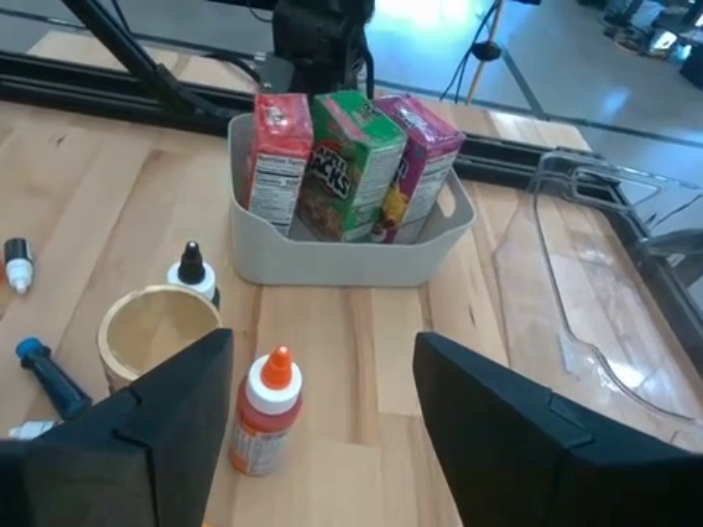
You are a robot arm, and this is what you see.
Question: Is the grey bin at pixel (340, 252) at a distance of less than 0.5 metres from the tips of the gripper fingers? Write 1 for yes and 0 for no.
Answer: 1

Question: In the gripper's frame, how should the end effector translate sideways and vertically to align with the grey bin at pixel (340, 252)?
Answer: 0.030 metres right and 0.067 metres down

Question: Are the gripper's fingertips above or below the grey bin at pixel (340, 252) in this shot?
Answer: below

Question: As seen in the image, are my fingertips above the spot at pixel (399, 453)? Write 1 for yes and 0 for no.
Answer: 1

